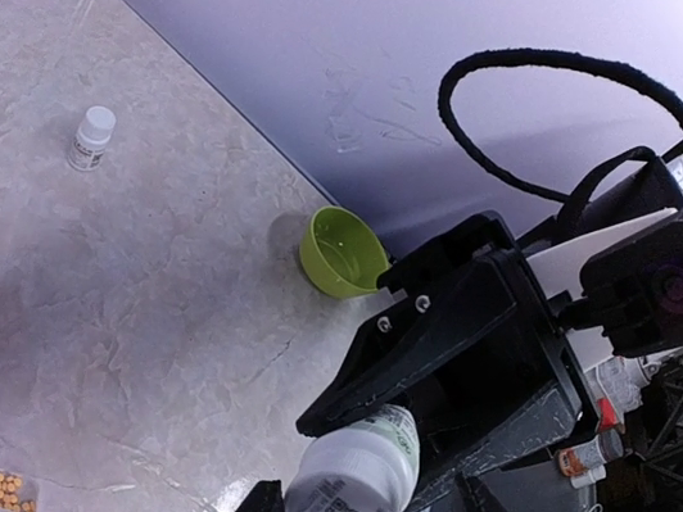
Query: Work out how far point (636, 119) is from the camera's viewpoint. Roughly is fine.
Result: 20 inches
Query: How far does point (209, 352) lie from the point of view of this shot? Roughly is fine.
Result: 15 inches
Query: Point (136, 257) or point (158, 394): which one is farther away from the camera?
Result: Point (136, 257)
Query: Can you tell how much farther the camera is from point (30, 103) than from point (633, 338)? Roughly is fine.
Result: 10 inches
